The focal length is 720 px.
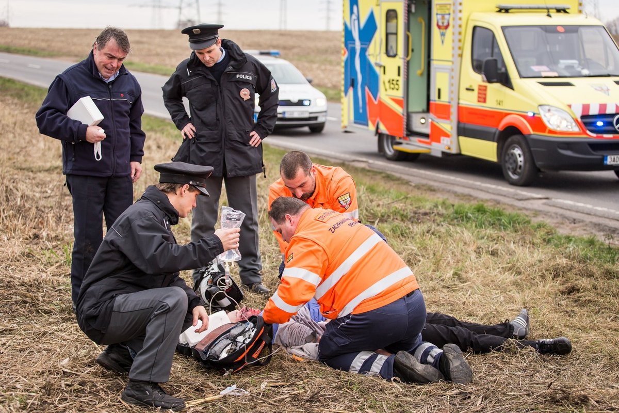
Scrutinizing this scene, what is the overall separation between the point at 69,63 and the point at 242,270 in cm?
3425

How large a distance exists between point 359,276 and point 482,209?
4.42m

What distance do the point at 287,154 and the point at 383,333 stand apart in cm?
156

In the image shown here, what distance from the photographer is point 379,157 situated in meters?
13.5

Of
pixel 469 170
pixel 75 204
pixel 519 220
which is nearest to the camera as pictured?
pixel 75 204

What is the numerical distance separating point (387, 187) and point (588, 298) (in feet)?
16.2

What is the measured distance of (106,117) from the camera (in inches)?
201

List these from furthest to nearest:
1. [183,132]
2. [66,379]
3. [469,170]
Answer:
[469,170] → [183,132] → [66,379]

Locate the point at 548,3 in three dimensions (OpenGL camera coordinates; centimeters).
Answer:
(374, 317, -1128)

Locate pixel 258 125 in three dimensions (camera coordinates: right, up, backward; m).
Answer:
(-0.44, 0.70, -6.23)

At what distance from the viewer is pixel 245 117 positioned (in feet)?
20.0

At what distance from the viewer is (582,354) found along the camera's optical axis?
4.70 metres

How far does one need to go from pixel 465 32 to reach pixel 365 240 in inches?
295

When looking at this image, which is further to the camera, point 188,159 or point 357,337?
point 188,159

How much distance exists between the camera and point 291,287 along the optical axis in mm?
4223

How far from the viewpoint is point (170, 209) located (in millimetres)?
4082

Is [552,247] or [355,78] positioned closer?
[552,247]

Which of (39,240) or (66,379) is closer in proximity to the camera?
(66,379)

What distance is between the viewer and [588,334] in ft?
16.7

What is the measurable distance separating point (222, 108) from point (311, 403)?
2868 millimetres

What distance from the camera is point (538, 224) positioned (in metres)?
7.89

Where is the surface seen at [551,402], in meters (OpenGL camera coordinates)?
(1.33, -1.08, -3.98)

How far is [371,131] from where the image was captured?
43.5ft
